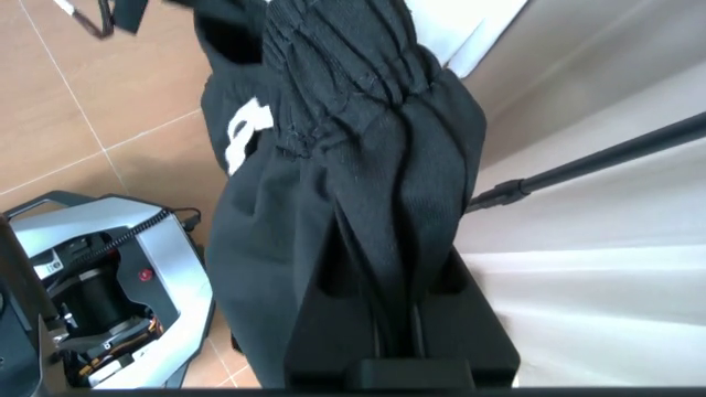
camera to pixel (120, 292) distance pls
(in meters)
Looks like 0.832 meters.
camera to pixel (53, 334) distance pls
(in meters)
Looks like 0.377 meters.
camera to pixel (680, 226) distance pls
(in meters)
Looks like 0.522 meters.
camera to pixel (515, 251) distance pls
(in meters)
Looks like 0.884 meters.
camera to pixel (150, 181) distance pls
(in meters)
Looks like 1.097 meters.
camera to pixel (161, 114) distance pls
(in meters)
Looks like 1.147 meters.
